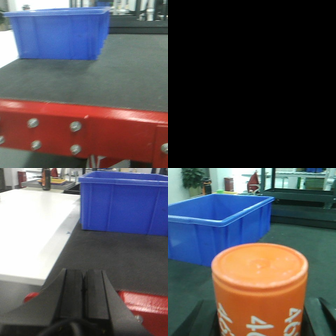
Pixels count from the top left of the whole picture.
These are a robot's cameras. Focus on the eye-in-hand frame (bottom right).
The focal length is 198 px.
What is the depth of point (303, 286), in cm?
8.8
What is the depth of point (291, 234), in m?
0.974
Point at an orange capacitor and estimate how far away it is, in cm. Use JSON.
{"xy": [260, 288], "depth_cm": 7.6}
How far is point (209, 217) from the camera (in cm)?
103.4
